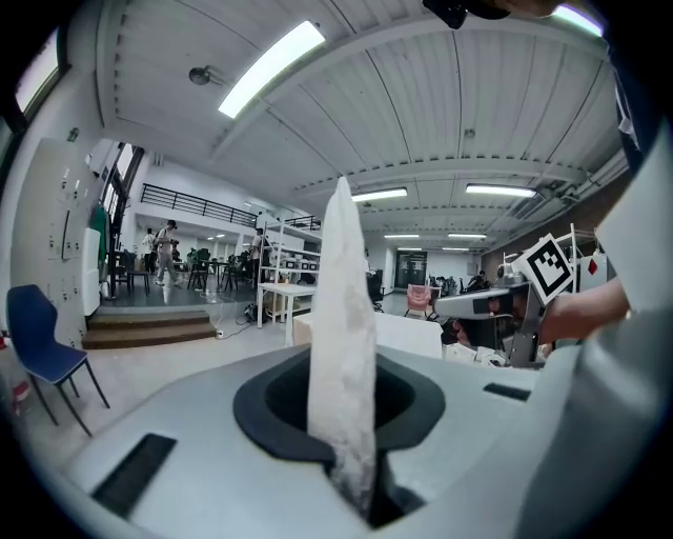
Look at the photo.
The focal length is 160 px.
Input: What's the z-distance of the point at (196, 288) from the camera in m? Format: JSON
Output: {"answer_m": 2.97}
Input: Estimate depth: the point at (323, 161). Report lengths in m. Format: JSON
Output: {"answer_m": 2.37}
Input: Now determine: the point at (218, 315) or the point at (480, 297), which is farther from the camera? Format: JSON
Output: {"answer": "point at (218, 315)"}
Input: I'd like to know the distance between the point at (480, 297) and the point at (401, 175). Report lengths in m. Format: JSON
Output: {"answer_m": 2.75}
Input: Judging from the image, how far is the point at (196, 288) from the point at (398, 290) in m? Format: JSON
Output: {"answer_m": 6.12}
